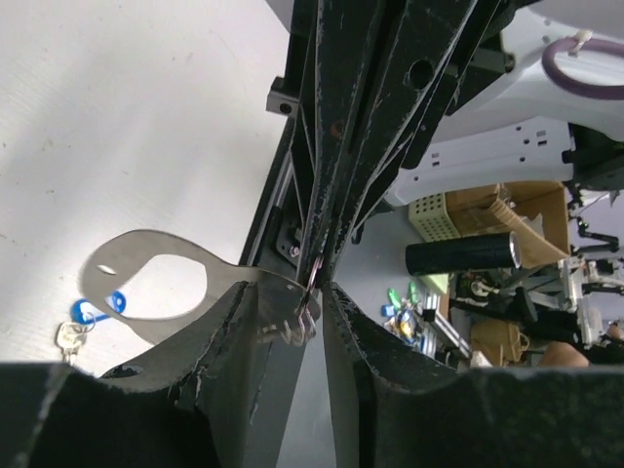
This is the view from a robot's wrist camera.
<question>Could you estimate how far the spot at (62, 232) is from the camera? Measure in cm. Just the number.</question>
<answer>34.7</answer>
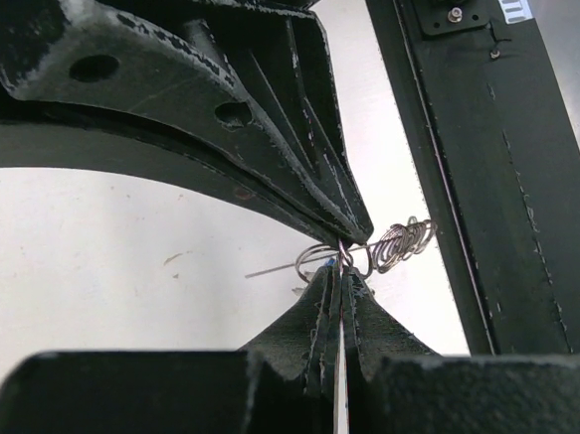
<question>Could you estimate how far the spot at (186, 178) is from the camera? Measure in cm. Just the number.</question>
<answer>12.5</answer>
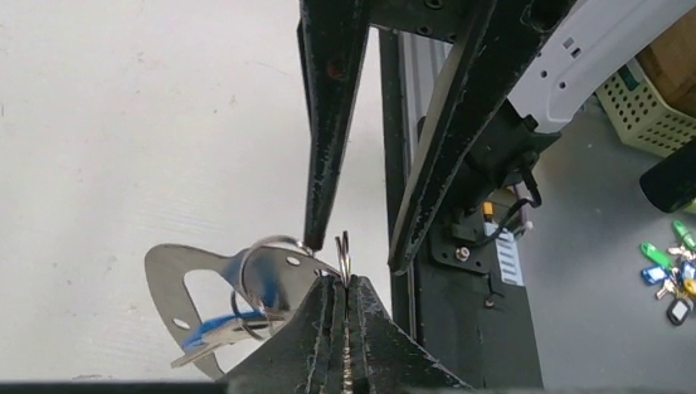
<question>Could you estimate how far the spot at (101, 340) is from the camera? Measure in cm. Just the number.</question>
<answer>37.3</answer>
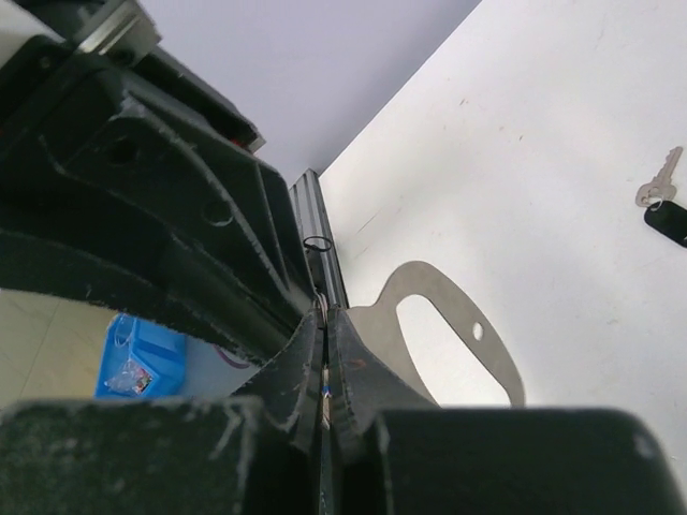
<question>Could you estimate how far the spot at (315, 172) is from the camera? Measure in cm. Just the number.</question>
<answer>85.7</answer>
